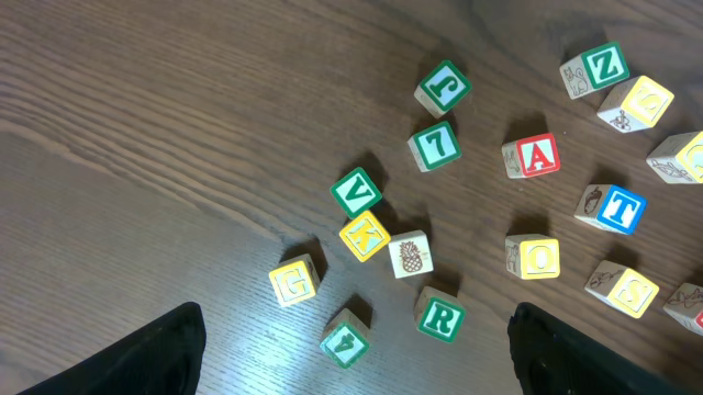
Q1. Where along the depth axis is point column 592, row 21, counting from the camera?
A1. 11.6 inches

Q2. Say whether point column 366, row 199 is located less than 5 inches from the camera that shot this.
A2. no

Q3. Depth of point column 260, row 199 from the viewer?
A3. 12.1 inches

